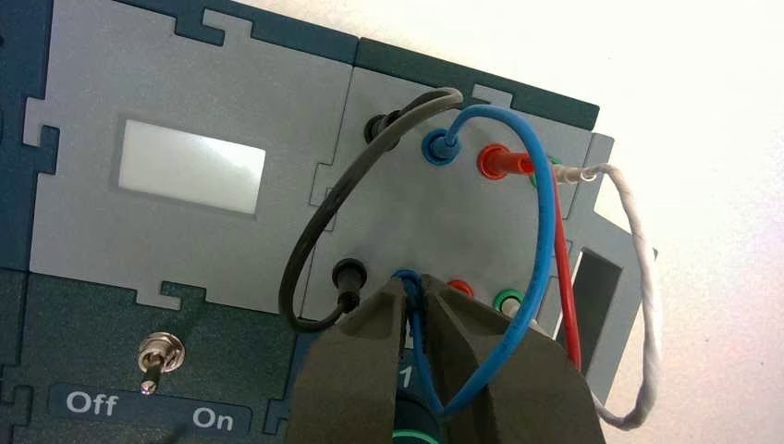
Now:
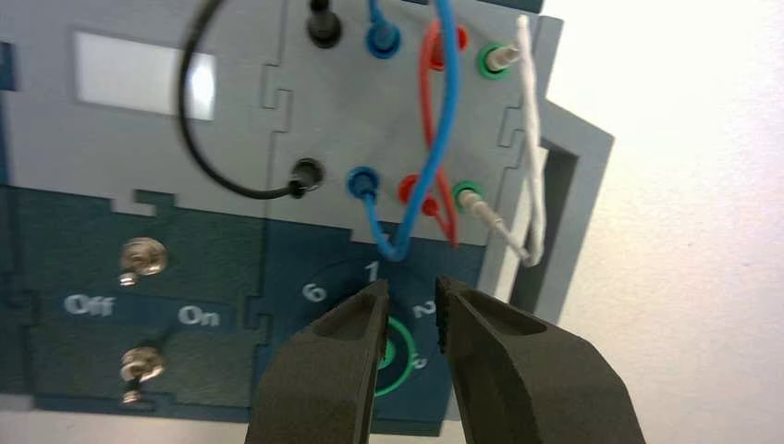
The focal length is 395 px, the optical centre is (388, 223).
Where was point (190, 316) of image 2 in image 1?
[204, 419]
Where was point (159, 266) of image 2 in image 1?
[176, 364]
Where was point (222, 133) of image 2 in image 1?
[264, 228]
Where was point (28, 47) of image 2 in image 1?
[73, 132]
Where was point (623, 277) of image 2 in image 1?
[640, 371]
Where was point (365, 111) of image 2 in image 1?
[415, 214]
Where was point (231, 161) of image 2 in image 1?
[270, 257]
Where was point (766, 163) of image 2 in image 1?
[781, 264]
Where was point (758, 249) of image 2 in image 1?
[774, 348]
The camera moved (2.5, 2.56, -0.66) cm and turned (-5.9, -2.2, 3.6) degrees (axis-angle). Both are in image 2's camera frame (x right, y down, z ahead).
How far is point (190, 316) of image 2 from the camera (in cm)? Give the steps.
Match in image 1: (204, 419)
Lens distortion: small
Corrected for the turn = (204, 419) rotated by (5.9, 2.2, -3.6) degrees = (240, 378)
Shift in y = 378 - 316 = 62 px
Pixels from centre = 378 - 223 = 155 px
Depth = (focal length * move down - pixels from centre * move ahead) / shift = (395 * 2.56 - 155 * (-0.66)) / 62 = (1011.2 - (-102.3)) / 62 = 1113.5 / 62 = 18.0 cm
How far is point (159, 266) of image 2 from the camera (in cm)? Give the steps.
Match in image 1: (176, 364)
Lens distortion: small
Corrected for the turn = (176, 364) rotated by (5.9, 2.2, -3.6) degrees = (209, 329)
Shift in y = 329 - 266 = 63 px
Pixels from centre = 329 - 223 = 106 px
Depth = (focal length * move down - pixels from centre * move ahead) / shift = (395 * 2.56 - 106 * (-0.66)) / 63 = (1011.2 - (-69.96)) / 63 = 1081.16 / 63 = 17.2 cm
